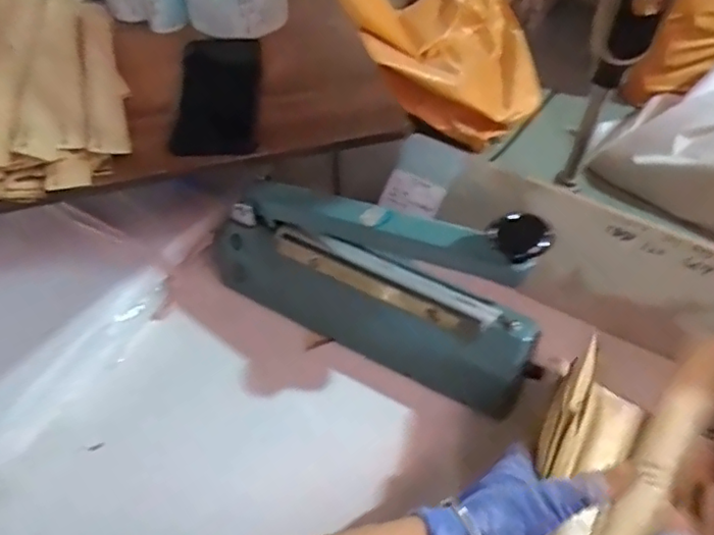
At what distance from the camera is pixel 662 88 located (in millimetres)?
1579

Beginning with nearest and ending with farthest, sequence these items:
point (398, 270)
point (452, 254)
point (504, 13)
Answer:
point (452, 254) → point (398, 270) → point (504, 13)

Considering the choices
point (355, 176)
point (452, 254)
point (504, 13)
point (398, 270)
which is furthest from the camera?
point (504, 13)

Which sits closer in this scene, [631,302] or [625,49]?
[631,302]

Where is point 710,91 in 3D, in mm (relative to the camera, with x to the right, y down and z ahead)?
(760, -380, 1349)

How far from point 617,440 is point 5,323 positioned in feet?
1.789

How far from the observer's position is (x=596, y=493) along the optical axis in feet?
1.235

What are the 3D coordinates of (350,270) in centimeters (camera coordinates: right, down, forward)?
(-0.6, 0.3, 58.5)

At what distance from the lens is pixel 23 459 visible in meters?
0.527

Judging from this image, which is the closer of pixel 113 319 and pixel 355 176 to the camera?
pixel 113 319

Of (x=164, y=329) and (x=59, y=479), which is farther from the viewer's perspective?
(x=164, y=329)

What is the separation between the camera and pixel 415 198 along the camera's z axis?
592mm

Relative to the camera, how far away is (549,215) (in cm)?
56.3

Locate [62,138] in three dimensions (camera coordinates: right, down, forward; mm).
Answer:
(-239, -106, 500)

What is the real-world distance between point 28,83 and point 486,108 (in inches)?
43.83

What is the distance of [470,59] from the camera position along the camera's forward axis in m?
1.494

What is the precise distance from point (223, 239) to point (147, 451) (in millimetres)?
205

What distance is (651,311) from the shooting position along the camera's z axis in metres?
0.580

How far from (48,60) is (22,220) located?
0.152m

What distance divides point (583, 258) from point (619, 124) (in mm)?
1097

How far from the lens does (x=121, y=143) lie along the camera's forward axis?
20.52 inches

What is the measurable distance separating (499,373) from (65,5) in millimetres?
555

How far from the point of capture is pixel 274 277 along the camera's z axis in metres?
0.607
